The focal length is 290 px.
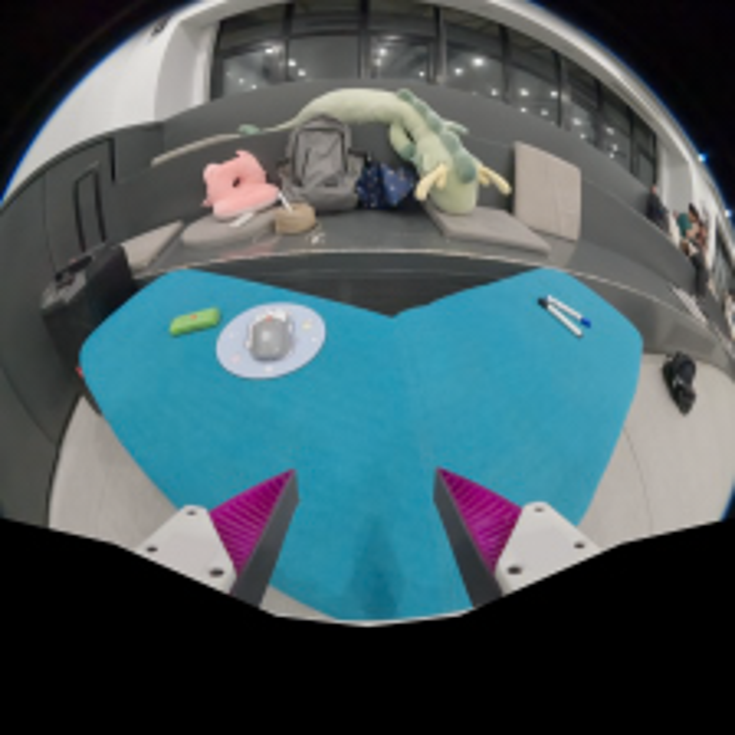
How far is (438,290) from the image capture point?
2.843 feet

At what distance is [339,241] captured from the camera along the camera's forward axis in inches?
32.39

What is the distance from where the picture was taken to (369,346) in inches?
18.90

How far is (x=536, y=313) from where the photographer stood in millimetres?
584

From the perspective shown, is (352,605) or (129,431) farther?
(129,431)

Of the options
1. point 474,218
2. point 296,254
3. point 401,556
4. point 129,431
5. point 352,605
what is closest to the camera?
point 352,605

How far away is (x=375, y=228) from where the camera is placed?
0.925 metres

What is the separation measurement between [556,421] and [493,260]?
24.19 inches

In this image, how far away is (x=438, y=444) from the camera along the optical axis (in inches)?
13.86

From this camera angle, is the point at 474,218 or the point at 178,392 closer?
the point at 178,392

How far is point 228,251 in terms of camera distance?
2.595ft

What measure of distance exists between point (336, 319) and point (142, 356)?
1.336ft

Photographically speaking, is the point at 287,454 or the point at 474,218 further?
the point at 474,218

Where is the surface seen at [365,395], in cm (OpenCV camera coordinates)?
(-0.3, 4.1, 40.6)

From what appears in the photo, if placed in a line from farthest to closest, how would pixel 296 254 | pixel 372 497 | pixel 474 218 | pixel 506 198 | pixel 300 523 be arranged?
pixel 506 198 → pixel 474 218 → pixel 296 254 → pixel 372 497 → pixel 300 523

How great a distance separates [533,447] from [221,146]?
4.957 ft

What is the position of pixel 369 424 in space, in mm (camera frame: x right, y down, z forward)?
(2, 76, 371)

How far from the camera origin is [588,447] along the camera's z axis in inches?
13.33

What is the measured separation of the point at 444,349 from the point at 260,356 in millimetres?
305

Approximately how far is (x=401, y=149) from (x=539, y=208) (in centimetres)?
74.8

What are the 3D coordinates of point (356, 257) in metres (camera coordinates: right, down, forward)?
(-0.034, -0.313, 0.785)

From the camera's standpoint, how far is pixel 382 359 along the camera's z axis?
458 mm

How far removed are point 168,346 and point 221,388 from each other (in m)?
0.191
